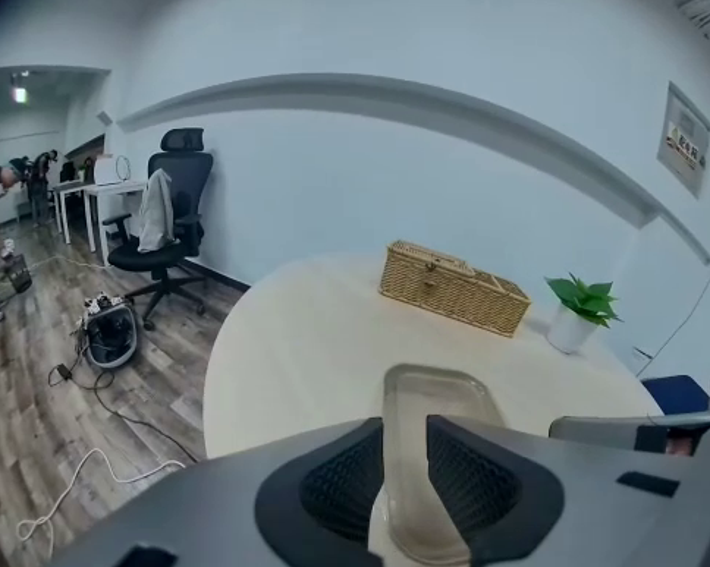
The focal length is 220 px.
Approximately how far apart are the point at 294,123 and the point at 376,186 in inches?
25.19

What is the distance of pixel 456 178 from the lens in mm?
988

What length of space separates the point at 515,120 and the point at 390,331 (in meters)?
1.145

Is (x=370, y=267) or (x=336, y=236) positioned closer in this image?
(x=370, y=267)

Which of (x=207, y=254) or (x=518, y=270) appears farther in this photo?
(x=207, y=254)

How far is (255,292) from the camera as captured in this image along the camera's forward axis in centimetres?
36.3

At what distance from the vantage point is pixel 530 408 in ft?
0.677

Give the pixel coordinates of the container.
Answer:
(433, 390)

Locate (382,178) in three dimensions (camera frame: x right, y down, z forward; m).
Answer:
(0.128, -0.556, 1.122)

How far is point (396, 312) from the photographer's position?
38.4 cm

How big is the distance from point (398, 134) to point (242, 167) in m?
1.024

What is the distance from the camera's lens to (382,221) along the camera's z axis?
1.192m

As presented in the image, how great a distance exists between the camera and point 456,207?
3.372 ft

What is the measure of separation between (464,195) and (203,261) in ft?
6.741

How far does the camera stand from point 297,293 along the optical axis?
1.256 feet

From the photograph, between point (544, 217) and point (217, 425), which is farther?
point (544, 217)

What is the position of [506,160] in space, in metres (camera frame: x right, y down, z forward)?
(0.704, -0.632, 0.870)

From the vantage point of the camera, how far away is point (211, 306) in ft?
4.893
